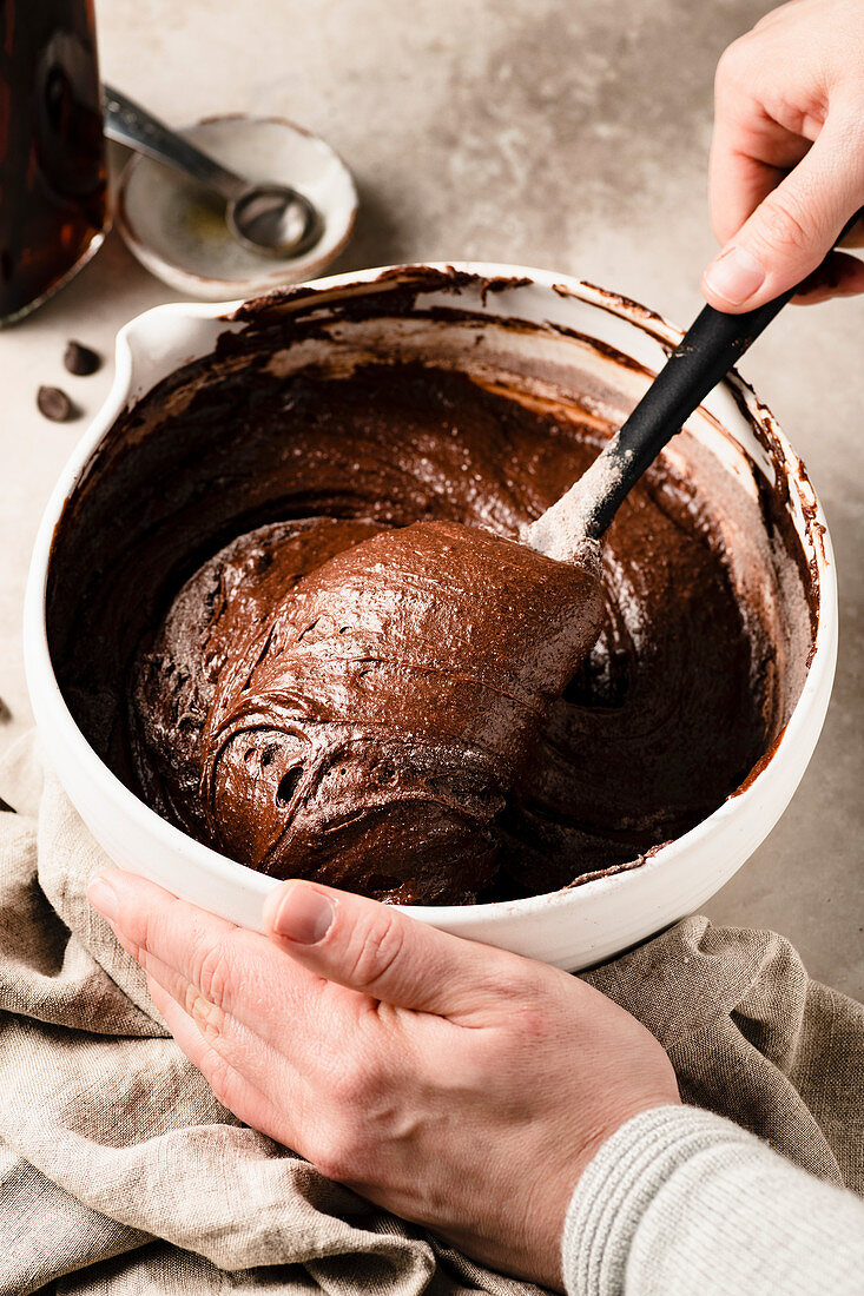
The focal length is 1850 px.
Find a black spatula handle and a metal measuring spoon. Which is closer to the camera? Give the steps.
Black spatula handle: at (680, 394), depth: about 52.1 cm
Metal measuring spoon: at (243, 197), depth: about 70.1 cm
Compare the depths: 52.1 < 70.1
Closer: black spatula handle
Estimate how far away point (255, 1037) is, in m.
0.481
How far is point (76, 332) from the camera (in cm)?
68.8
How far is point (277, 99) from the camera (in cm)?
75.0
